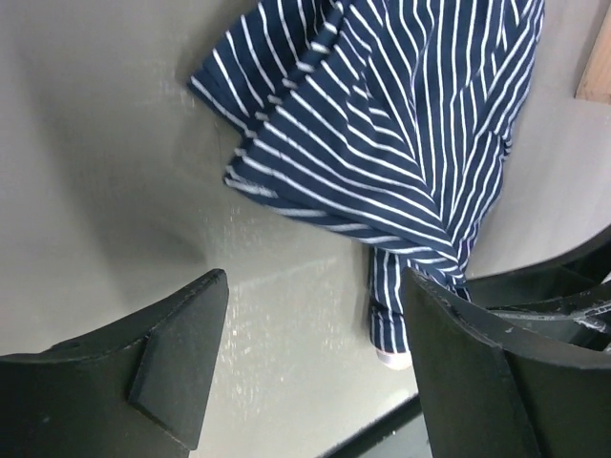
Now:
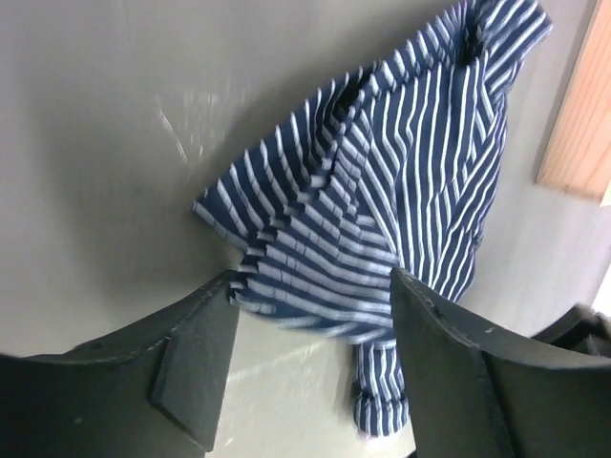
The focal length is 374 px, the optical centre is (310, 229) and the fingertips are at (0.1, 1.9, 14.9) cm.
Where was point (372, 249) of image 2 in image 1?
[386, 147]
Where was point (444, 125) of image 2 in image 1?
[470, 3]
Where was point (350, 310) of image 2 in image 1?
[360, 209]
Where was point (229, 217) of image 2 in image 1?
[226, 93]
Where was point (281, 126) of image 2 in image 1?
out of view
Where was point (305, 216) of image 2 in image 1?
[306, 89]
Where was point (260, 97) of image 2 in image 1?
out of view
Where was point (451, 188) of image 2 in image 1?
[477, 82]
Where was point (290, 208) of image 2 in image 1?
[289, 82]
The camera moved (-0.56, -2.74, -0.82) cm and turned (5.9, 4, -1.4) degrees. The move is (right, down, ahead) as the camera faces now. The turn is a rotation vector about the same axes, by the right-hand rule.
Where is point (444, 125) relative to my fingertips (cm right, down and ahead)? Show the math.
Same point in image 1: (470, 3)
Lens distortion: small
Without the rotation = (470, 3) rotated by (-5.9, -4, 1.4) degrees = (437, 61)
Disparity in y = 61 - 125 = -64 px
Pixels from centre = 61 - 229 = -168 px
Depth = (focal length * move down - pixels from centre * move ahead) / disparity = (374 * (-2.74) - (-168) * (-0.82)) / (-64) = (-1024.76 - 137.76) / (-64) = -1162.52 / (-64) = 18.2 cm
Right of the camera = (x - centre x) * depth / focal length = (444 - 310) * 18.2 / 374 = 6.5 cm
Down from the camera = (y - centre y) * depth / focal length = (125 - 229) * 18.2 / 374 = -5.1 cm
From the fingertips = (right, down, depth) - fingertips = (6.5, -5.1, 18.2) - (0.1, 1.9, 14.9) = (6.4, -7.0, 3.3) cm
If I closed now, would that point be between the fingertips? no
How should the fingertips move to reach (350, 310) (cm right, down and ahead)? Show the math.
Same point in image 1: (360, 209)
Lens distortion: small
Without the rotation = (360, 209) rotated by (-5.9, -4, 1.4) degrees = (334, 248)
Disparity in y = 248 - 310 = -62 px
Pixels from centre = 248 - 229 = 19 px
Depth = (focal length * move down - pixels from centre * move ahead) / disparity = (374 * (-2.74) - 19 * (-0.82)) / (-62) = (-1024.76 - (-15.58)) / (-62) = -1009.18 / (-62) = 16.3 cm
Right of the camera = (x - centre x) * depth / focal length = (350 - 310) * 16.3 / 374 = 1.7 cm
Down from the camera = (y - centre y) * depth / focal length = (310 - 229) * 16.3 / 374 = 3.5 cm
From the fingertips = (right, down, depth) - fingertips = (1.7, 3.5, 16.3) - (0.1, 1.9, 14.9) = (1.6, 1.6, 1.4) cm
If I closed now, would that point be between the fingertips? no
